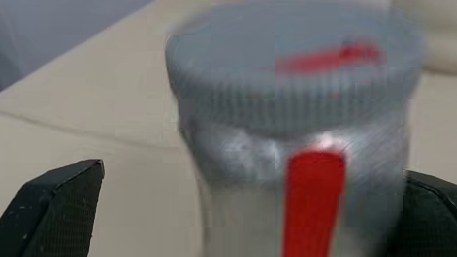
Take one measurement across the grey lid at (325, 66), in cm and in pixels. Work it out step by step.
True size: about 5.0 cm
Edges: (167, 66), (420, 66)
Apparent size = 420 - 167 = 253 px
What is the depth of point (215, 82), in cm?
6.5
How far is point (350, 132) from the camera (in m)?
0.062
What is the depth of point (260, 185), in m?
0.066
